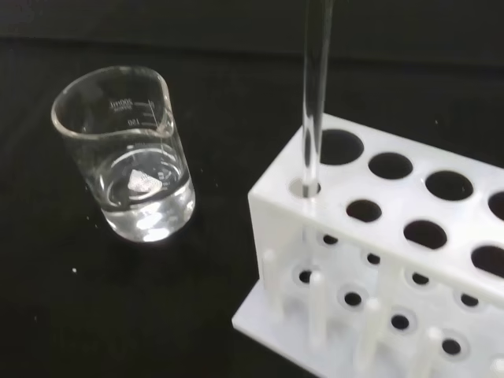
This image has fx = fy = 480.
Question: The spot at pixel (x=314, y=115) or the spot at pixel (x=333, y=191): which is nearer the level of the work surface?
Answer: the spot at pixel (x=333, y=191)

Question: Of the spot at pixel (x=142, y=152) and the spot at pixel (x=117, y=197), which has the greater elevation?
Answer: the spot at pixel (x=142, y=152)

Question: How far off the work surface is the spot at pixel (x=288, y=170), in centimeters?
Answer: 9.0 centimeters

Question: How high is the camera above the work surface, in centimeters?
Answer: 26.7 centimeters

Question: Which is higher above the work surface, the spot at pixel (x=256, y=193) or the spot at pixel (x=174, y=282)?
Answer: the spot at pixel (x=256, y=193)

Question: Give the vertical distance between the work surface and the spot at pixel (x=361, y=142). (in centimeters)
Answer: 8.7 centimeters

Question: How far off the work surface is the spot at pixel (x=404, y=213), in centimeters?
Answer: 9.0 centimeters

